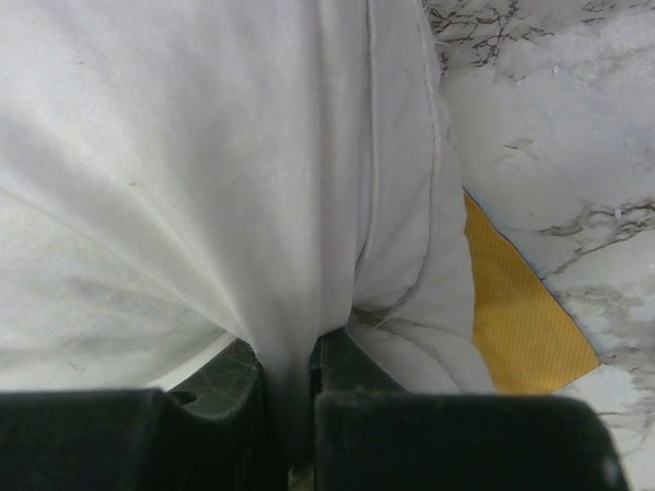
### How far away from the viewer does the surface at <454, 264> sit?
About 16.5cm.

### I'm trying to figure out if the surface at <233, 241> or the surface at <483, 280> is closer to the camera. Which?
The surface at <233, 241>, by the look of it.

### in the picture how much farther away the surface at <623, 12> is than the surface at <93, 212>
The gap is 9.9cm.

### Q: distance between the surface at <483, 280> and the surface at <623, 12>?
About 14.9cm.

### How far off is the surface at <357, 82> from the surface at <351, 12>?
They're about 1.8cm apart.

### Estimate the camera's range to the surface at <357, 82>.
Around 12.4cm.

